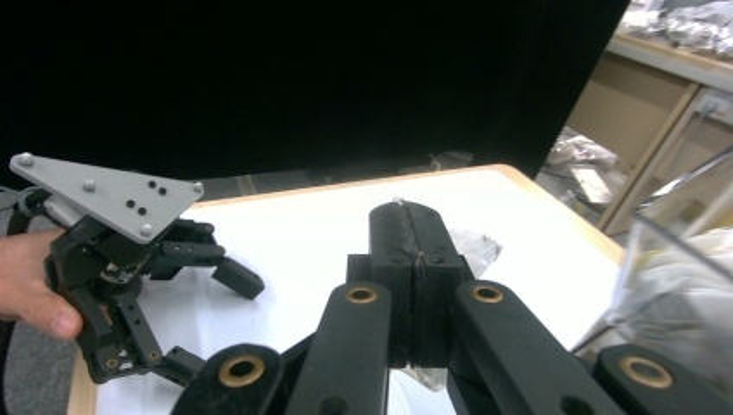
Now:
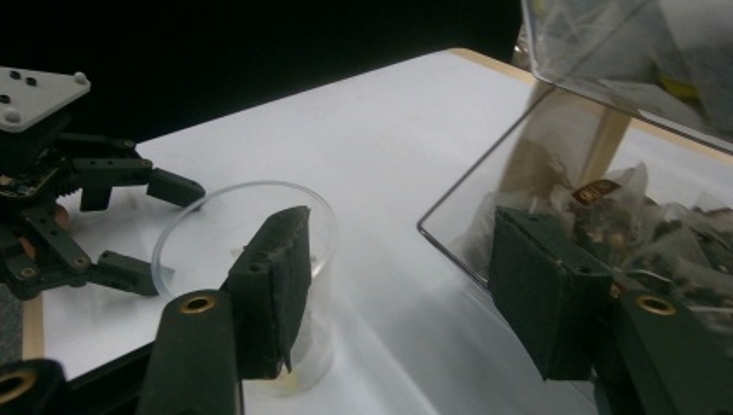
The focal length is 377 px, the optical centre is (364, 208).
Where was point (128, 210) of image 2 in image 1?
[188, 282]
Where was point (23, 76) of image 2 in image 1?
[157, 186]
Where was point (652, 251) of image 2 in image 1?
out of view
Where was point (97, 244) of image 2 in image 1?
[155, 314]
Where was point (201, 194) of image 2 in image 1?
[260, 289]
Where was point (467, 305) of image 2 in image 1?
out of view
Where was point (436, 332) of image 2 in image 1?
out of view
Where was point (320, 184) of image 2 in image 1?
hidden
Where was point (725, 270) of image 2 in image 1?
out of view
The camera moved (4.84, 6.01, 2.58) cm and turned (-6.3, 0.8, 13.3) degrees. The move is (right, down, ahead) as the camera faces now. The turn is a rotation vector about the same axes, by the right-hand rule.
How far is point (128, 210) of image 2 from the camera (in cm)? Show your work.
Match in image 1: (188, 282)
Lens distortion: small
Without the rotation = (188, 282) rotated by (6.3, -0.8, -13.3) degrees = (202, 279)
Disparity in x = 202 − 128 = 74 px
Pixels from centre = 202 − 364 = -162 px
Depth = (focal length × move right − pixels from centre × move ahead) ÷ disparity = (377 × 4.84 − (-162) × 2.58) ÷ 74 = (1824.68 − (-417.96)) ÷ 74 = 2242.64 ÷ 74 = 30.3 cm
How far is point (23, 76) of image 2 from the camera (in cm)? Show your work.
Match in image 1: (157, 186)
Lens distortion: small
Without the rotation = (157, 186) rotated by (6.3, -0.8, -13.3) degrees = (145, 194)
Disparity in x = 145 − 23 = 122 px
Pixels from centre = 145 − 364 = -219 px
Depth = (focal length × move right − pixels from centre × move ahead) ÷ disparity = (377 × 4.84 − (-219) × 2.58) ÷ 122 = (1824.68 − (-565.02)) ÷ 122 = 2389.7 ÷ 122 = 19.6 cm
